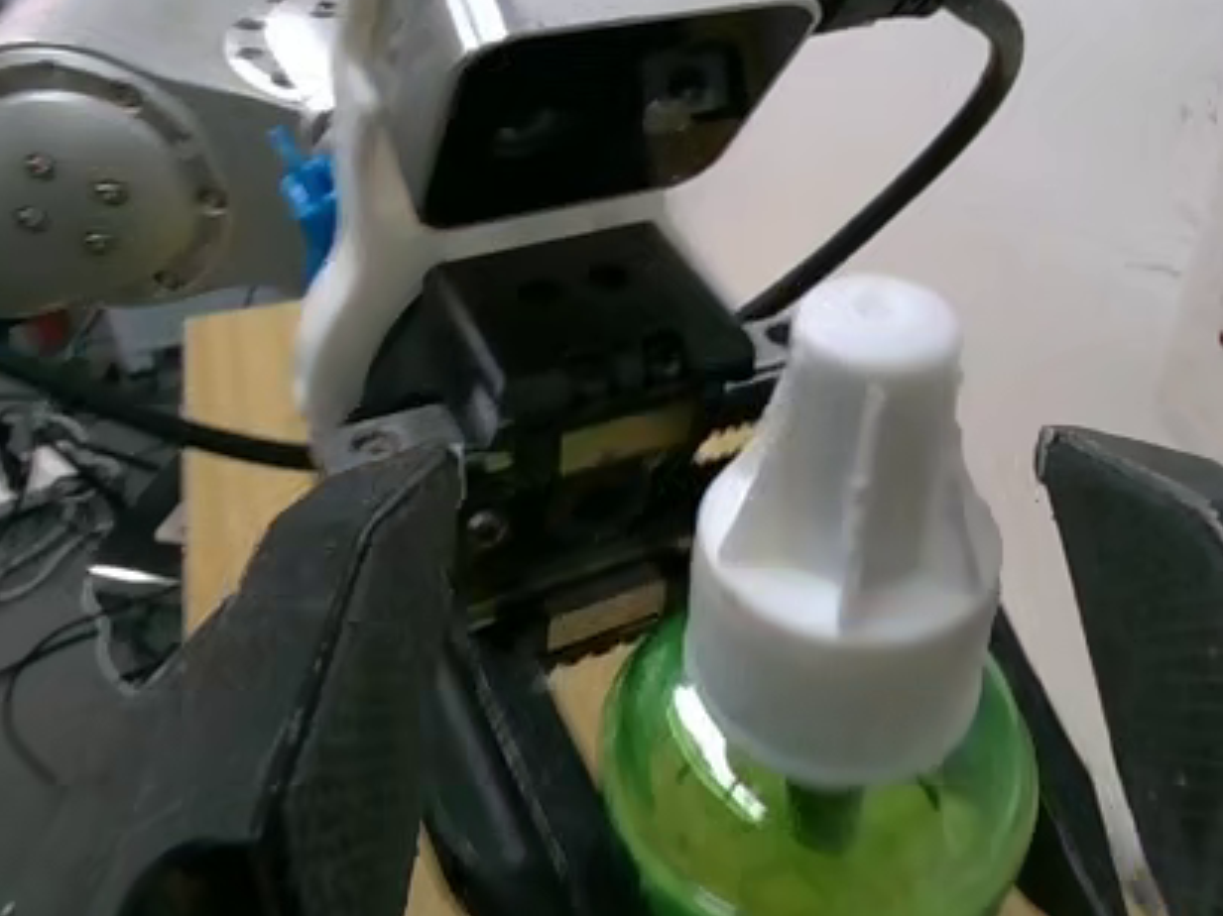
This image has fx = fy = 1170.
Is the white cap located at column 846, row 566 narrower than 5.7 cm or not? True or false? true
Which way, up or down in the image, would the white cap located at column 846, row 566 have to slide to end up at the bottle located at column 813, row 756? down
